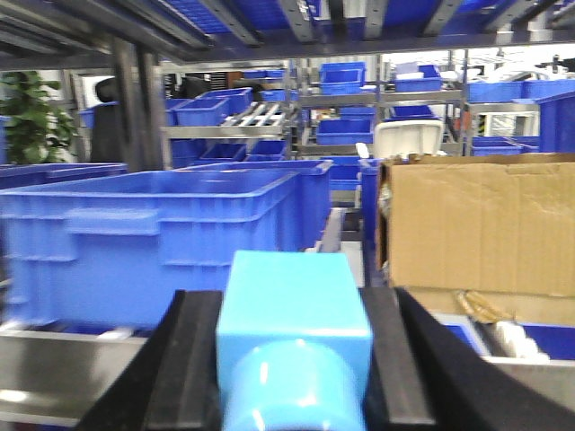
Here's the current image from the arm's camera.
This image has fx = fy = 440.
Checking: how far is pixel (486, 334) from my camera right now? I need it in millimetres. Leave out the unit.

537

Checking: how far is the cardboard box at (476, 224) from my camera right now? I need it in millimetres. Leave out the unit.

532

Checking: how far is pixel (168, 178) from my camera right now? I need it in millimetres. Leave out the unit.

916

